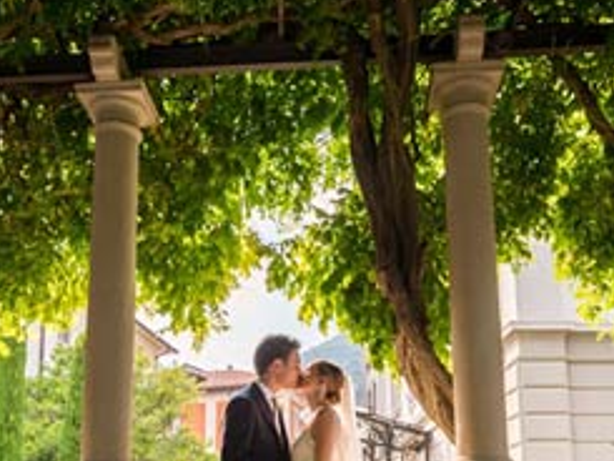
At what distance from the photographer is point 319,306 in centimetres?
666

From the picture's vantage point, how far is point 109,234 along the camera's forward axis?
4724 millimetres

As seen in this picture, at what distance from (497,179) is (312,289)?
5.22ft

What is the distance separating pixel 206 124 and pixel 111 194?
1.68 metres

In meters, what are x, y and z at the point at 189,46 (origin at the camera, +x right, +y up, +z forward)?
(-0.67, 1.03, 5.13)

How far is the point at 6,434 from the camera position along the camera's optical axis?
1797 cm

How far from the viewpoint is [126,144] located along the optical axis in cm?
495

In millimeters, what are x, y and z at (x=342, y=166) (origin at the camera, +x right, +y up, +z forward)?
(277, 487, 6976)

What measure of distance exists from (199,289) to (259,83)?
1.62 metres

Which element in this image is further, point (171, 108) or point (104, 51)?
point (171, 108)

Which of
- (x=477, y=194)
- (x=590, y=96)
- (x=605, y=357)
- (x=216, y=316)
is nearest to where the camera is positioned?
(x=477, y=194)

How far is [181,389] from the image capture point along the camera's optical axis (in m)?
20.2

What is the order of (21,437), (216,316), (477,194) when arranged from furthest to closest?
(21,437)
(216,316)
(477,194)

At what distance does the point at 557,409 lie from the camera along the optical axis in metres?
11.2

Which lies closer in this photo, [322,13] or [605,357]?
[322,13]

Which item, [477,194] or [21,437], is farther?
[21,437]

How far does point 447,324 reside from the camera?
5.96m

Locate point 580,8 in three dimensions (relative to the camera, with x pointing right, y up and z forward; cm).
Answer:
(160, 129, 528)

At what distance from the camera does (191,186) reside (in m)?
6.34

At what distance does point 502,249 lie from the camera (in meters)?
6.74

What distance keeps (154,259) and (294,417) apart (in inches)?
96.6

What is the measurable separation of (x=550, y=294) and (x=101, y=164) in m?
8.19

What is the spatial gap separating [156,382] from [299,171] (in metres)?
14.1
